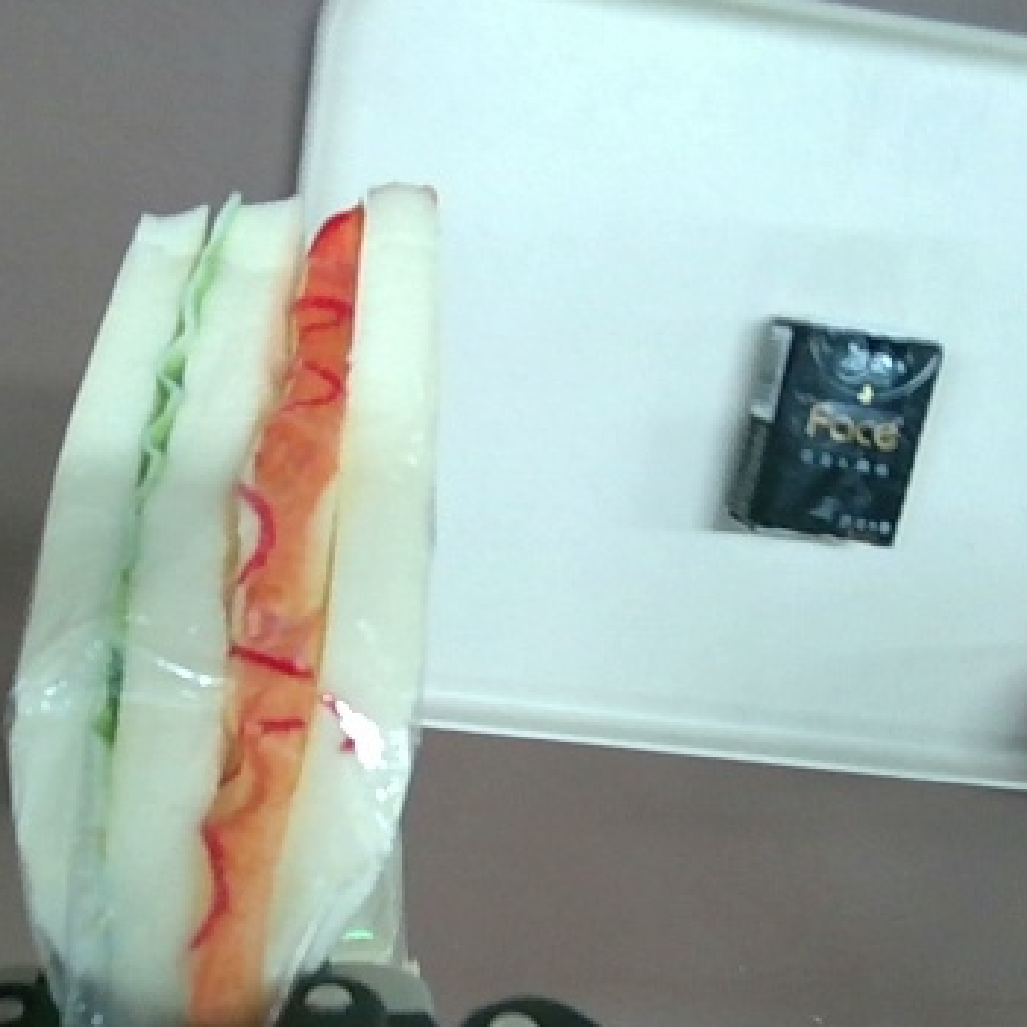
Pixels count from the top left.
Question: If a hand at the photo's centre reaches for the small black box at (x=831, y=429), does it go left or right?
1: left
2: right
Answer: 2

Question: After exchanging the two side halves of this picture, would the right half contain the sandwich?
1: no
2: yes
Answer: 2

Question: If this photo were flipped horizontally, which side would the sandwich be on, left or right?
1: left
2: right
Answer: 2

